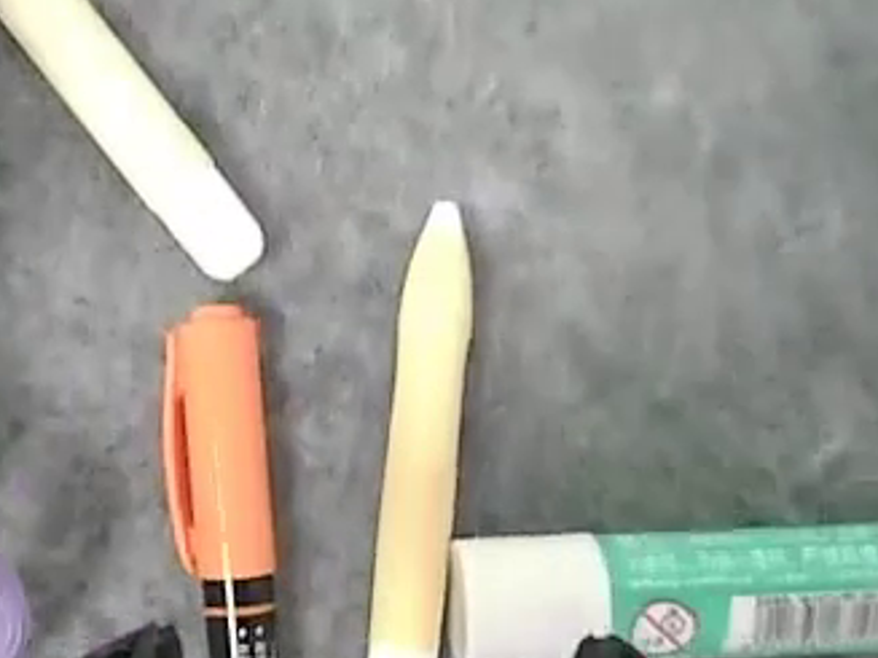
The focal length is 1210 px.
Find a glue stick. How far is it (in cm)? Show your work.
Pixel: (731, 589)
Opposite edges: (733, 531), (738, 657)
Size in pixels = √((738 - 733)² + (657 - 531)²) = 126 px
Real size ≈ 1.9 cm
Distance = focal length · real size / size in pixels = 1210 · 1.9 / 126 = 18.2 cm
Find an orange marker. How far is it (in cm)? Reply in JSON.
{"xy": [234, 629], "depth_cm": 18.4}
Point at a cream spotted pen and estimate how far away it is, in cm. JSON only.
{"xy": [409, 522], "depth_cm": 18.5}
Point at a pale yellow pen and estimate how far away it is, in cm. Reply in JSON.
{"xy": [71, 52], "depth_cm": 18.5}
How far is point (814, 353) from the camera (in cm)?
19.5
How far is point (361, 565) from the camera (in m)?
0.194
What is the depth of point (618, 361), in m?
0.194
